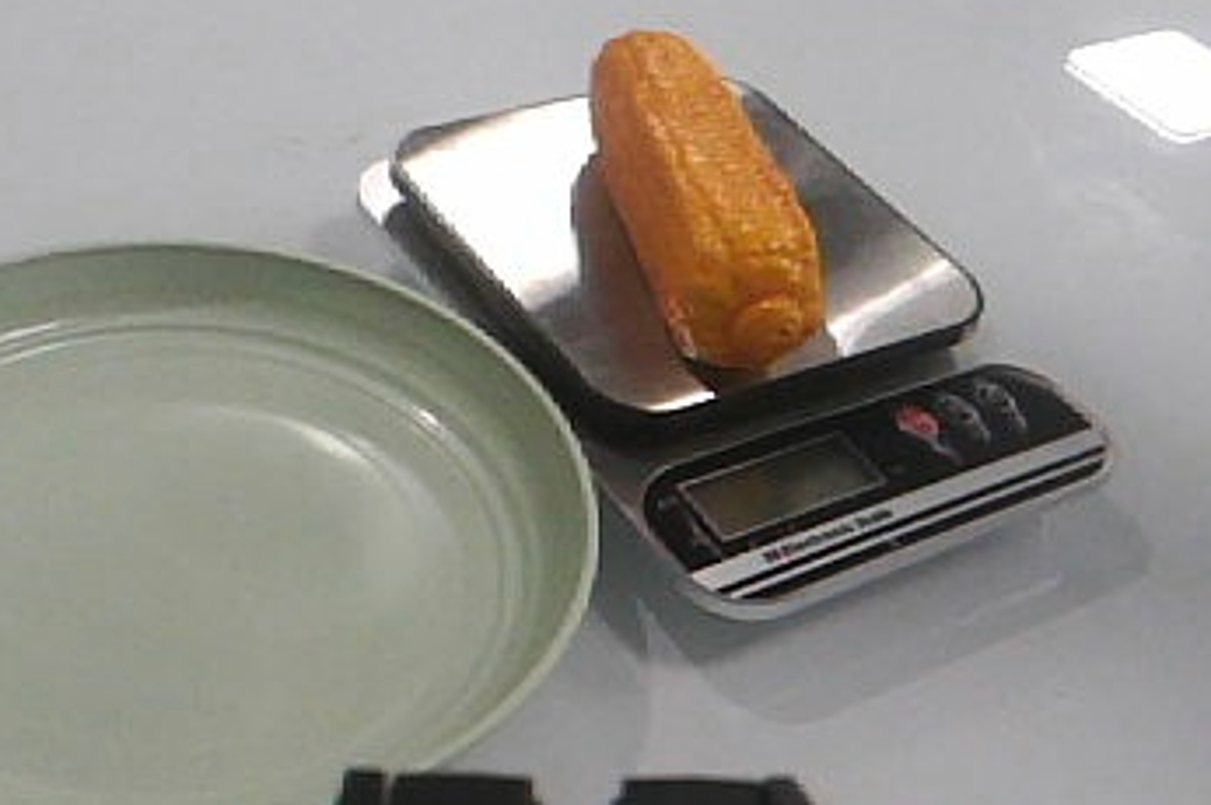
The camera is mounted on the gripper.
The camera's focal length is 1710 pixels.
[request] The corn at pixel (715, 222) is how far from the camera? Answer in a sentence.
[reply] Looking through the camera, the corn at pixel (715, 222) is about 43.5 cm away.
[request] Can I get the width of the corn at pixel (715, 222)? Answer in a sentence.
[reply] A gripper closing on the corn at pixel (715, 222) needs an opening of about 4.4 cm.
